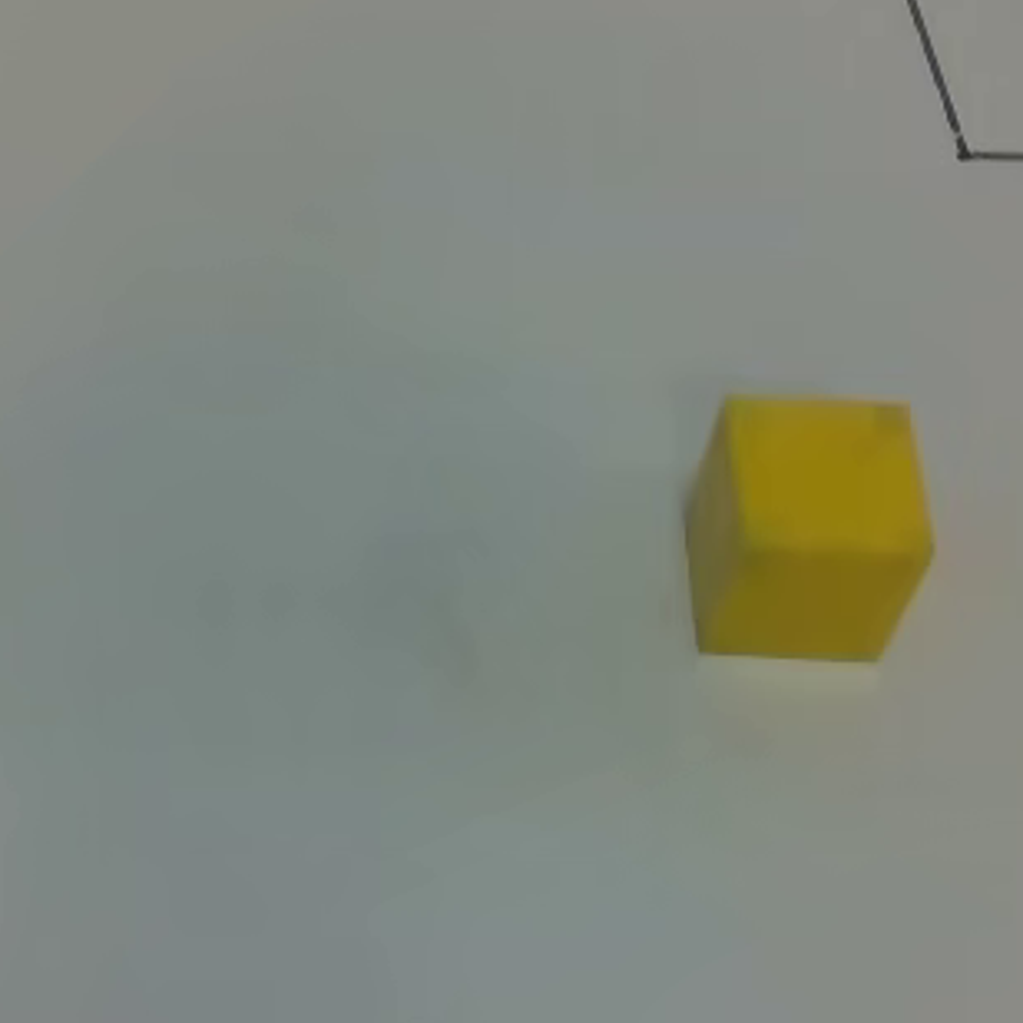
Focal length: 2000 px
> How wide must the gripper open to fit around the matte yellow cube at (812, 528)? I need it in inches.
2.1 inches
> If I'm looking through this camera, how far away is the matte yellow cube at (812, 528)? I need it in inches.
15.4 inches
